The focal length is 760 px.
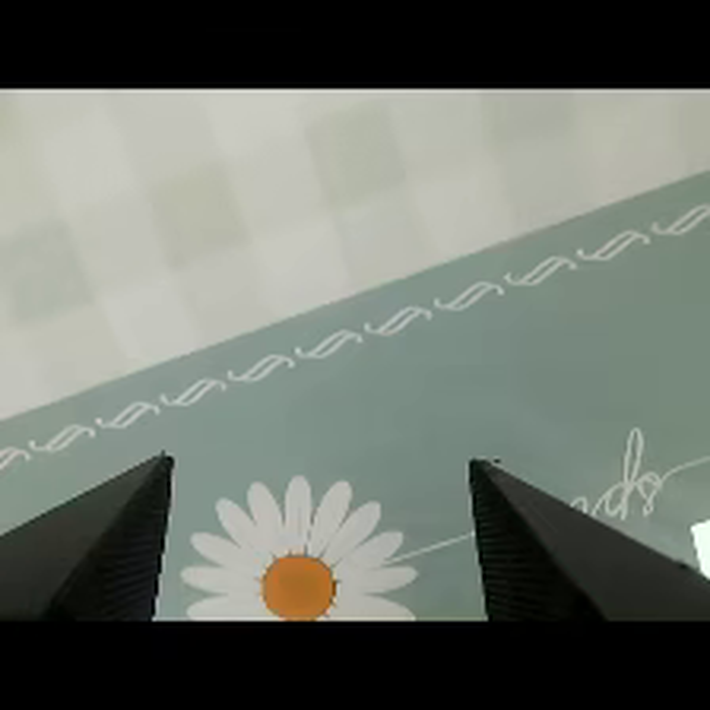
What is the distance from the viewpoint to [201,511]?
1.256 ft

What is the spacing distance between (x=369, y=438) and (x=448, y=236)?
0.343 feet

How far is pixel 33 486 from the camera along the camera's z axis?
380 mm

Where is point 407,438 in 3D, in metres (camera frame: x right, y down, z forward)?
(0.037, 0.035, 0.374)

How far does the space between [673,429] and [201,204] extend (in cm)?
25.1

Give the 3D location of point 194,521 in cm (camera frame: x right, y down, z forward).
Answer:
(-6.8, 7.8, 38.4)

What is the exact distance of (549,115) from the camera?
0.340 metres

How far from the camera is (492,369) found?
14.40 inches

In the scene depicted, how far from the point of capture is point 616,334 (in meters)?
0.362

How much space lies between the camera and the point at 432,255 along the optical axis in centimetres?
35.5

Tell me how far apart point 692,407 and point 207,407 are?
0.772 feet

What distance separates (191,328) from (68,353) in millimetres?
61

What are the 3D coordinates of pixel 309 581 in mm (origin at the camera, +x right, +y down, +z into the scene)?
(-11, 110, 390)

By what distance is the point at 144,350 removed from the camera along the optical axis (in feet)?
1.198

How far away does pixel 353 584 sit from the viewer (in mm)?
391

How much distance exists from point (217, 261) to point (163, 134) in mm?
61

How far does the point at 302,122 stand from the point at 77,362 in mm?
156

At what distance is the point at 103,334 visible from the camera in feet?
1.192
